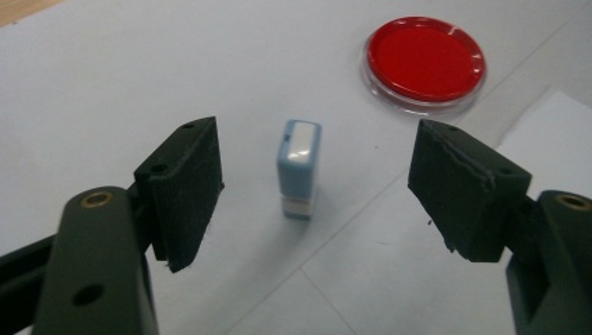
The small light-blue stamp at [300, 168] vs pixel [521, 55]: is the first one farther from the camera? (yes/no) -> No.
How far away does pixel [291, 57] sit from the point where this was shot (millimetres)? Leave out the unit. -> 219
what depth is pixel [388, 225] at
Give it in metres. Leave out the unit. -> 0.158
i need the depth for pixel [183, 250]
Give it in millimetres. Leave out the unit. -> 82
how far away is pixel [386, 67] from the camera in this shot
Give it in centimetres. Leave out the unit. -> 19.4
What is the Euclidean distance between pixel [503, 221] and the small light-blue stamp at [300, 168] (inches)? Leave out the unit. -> 2.5
